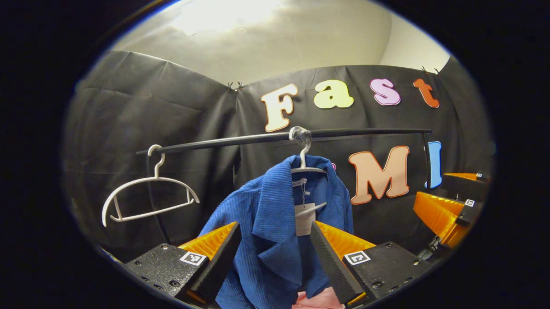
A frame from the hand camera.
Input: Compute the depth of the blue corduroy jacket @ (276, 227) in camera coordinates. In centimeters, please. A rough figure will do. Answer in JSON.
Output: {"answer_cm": 16}
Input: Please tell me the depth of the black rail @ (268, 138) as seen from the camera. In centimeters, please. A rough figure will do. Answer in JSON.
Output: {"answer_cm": 27}
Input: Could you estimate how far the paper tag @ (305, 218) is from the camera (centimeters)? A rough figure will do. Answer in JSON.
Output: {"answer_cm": 27}
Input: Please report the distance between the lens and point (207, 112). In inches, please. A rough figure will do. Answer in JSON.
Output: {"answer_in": 30}
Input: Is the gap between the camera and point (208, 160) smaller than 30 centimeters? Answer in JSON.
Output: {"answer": false}
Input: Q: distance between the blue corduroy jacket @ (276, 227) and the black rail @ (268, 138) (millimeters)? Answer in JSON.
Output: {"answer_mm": 173}
